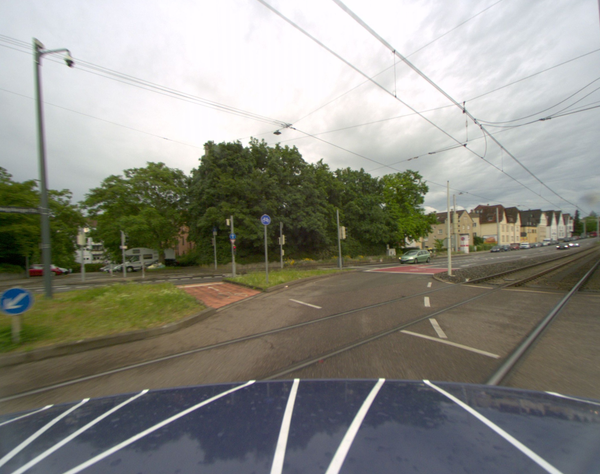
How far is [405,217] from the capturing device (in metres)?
40.1

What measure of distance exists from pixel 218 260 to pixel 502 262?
2438 cm

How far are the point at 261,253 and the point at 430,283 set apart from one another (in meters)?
17.8

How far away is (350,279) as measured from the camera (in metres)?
12.6

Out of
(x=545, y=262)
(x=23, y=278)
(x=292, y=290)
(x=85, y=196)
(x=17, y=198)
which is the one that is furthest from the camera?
(x=85, y=196)

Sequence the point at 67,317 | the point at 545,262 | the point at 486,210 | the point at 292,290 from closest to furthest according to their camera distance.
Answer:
the point at 67,317 < the point at 292,290 < the point at 545,262 < the point at 486,210

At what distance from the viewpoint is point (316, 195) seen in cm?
2699

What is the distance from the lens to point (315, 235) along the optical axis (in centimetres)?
3008

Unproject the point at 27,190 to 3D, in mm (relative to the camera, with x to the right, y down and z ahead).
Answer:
(-20112, -3375, 18583)

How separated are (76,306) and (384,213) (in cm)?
3330

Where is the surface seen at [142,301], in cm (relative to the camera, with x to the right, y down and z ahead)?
(-404, 166, 631)

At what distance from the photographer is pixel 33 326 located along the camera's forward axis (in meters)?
4.91

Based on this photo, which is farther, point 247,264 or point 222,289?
point 247,264

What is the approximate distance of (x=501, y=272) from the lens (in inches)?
602

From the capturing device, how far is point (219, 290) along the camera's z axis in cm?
1042

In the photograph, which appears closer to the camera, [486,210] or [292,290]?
[292,290]

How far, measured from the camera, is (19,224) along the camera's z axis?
18767 millimetres

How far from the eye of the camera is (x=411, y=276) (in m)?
13.4

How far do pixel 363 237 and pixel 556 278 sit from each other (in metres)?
24.0

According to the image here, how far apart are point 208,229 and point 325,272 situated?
1366 centimetres

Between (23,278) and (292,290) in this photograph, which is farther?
(23,278)

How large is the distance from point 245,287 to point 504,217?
311ft

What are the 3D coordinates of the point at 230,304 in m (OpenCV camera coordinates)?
(-2.15, 2.08, 7.56)
